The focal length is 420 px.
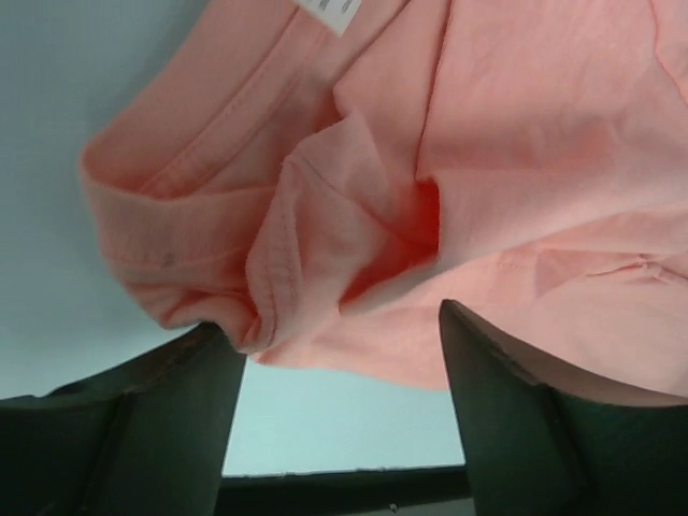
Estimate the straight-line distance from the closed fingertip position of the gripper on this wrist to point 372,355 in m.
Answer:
0.04

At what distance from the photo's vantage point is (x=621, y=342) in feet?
0.95

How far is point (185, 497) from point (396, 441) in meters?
0.17

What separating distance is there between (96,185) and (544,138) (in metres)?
0.16

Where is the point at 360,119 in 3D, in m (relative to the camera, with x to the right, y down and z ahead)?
(0.005, -0.040, 0.123)

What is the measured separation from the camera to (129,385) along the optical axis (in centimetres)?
7.6

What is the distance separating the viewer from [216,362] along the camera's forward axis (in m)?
0.11

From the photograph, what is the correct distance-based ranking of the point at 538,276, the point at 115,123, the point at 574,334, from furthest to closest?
1. the point at 574,334
2. the point at 538,276
3. the point at 115,123

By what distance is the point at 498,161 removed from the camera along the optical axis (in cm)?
15.8

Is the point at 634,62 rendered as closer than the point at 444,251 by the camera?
No

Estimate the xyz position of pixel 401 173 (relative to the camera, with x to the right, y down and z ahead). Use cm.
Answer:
(1.9, -2.8, 14.2)

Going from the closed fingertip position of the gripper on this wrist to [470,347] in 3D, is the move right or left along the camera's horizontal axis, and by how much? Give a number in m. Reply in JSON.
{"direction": "right", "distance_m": 0.037}

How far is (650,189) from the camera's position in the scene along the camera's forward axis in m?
0.17

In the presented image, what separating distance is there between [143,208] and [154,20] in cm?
4.5

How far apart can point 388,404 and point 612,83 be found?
0.587ft

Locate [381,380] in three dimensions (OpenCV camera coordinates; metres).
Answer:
(0.018, 0.061, 0.206)

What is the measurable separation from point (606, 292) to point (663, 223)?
0.06 metres

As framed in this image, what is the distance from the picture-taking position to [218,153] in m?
0.11

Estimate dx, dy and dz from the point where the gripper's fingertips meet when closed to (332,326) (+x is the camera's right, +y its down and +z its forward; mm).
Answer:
(-2, 8, 5)

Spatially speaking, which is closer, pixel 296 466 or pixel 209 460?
pixel 209 460

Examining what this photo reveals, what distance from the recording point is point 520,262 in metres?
0.18

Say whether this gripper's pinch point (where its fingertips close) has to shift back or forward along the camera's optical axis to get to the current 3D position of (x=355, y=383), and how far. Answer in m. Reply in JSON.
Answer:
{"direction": "forward", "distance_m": 0.048}

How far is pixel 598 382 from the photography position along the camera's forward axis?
77 millimetres

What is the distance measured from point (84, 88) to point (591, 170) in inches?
6.66

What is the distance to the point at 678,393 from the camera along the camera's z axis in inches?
15.84

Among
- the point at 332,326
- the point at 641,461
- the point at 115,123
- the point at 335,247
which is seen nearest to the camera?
the point at 641,461

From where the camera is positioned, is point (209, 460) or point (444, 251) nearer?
point (209, 460)
